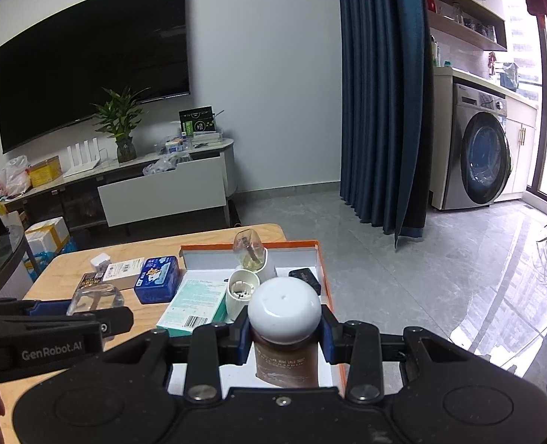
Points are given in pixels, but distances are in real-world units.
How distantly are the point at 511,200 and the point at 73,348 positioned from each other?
107.05 inches

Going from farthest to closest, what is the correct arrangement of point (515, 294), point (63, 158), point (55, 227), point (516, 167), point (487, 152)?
point (516, 167) → point (63, 158) → point (487, 152) → point (55, 227) → point (515, 294)

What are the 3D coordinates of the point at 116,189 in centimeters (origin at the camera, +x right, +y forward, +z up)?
(-71.9, 113.1, 16.1)

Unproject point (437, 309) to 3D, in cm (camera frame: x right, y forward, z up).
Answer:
(58.8, 83.4, -30.3)

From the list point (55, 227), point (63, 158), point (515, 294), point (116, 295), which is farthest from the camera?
point (63, 158)

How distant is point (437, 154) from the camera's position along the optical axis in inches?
57.39

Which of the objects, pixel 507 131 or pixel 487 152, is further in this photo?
pixel 507 131

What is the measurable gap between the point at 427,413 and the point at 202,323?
0.993ft

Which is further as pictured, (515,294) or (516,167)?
(516,167)

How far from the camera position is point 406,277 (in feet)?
3.320

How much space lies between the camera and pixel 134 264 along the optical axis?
0.451m

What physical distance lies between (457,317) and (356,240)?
24.43 inches

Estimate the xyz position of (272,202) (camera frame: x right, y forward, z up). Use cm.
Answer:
(-0.9, 179.3, 12.5)

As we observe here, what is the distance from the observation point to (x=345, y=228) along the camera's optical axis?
1.423 m

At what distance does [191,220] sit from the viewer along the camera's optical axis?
1586mm

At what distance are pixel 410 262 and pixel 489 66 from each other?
7.480 feet

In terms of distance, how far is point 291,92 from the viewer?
5.097ft

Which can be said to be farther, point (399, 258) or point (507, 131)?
point (507, 131)

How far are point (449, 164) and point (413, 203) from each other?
22.03 inches

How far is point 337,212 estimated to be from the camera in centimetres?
159.6

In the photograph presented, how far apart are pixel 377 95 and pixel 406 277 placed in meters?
0.843

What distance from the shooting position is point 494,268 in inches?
39.60

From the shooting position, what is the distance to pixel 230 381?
0.857 ft
